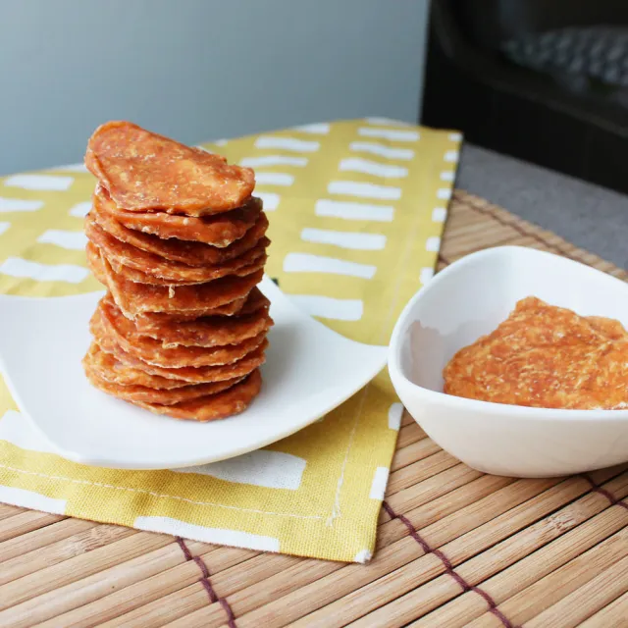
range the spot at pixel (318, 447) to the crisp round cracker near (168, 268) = 8.6 cm
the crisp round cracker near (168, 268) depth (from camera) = 40.1 cm
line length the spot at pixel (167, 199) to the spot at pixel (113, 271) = 3.5 cm
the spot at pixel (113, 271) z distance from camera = 41.5 cm
